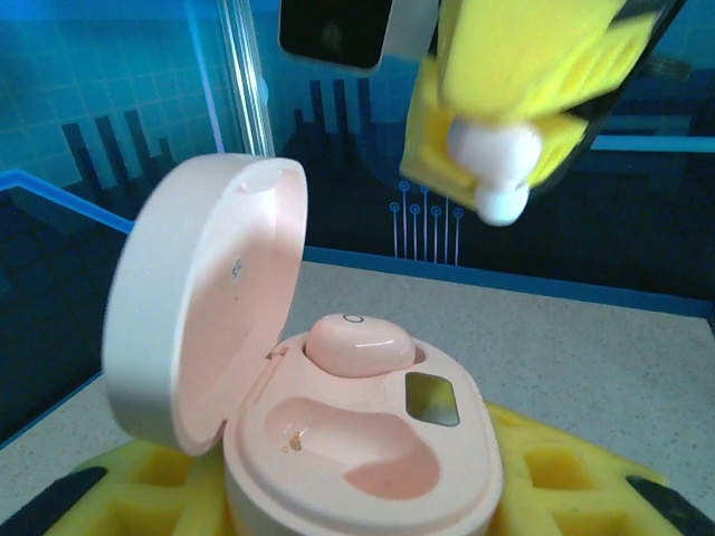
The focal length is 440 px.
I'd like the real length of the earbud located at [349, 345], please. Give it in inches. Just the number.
0.8
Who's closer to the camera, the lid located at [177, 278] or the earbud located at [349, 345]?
lid
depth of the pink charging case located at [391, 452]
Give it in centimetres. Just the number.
5.9
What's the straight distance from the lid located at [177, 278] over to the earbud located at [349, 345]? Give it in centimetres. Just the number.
4.2
